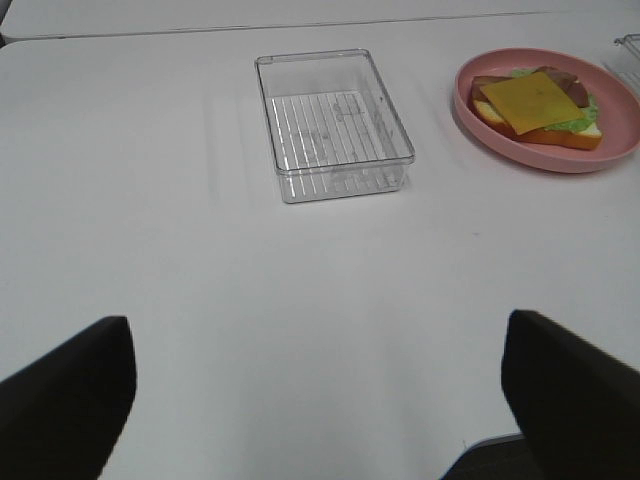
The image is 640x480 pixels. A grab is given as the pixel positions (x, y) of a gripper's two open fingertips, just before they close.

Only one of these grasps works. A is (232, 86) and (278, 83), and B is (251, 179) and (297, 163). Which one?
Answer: B

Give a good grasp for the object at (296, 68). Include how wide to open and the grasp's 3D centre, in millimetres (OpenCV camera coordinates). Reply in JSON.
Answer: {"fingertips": [[240, 119], [287, 113]], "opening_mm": 53, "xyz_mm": [-60, -113, 546]}

